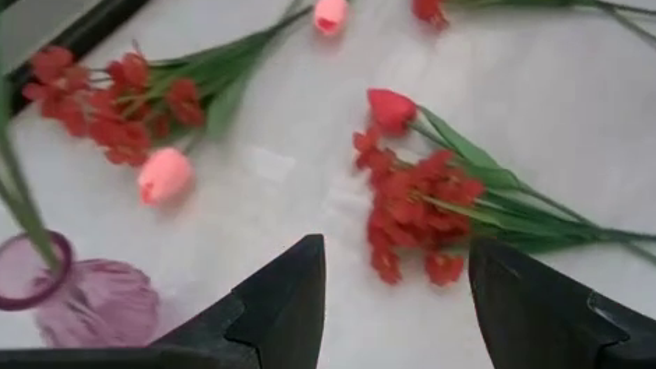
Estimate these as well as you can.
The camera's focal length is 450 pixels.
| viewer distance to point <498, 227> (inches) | 12.1 |
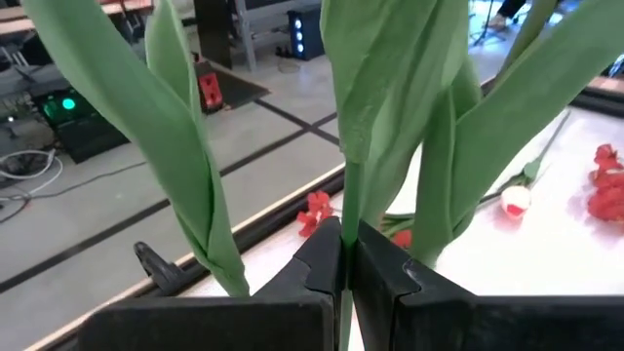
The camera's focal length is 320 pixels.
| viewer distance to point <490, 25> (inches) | 138.0 |
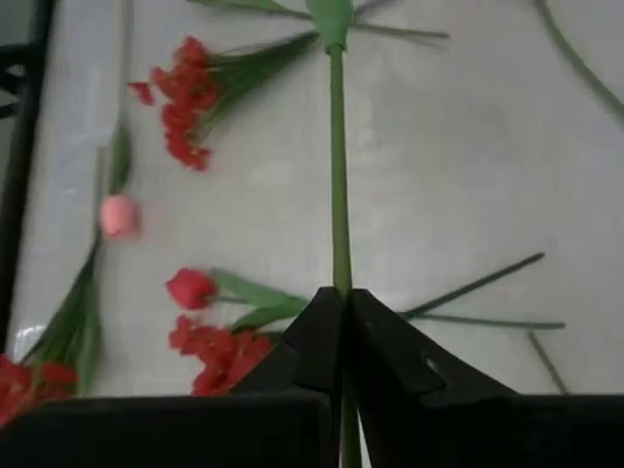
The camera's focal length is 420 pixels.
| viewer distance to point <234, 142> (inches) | 16.8 |
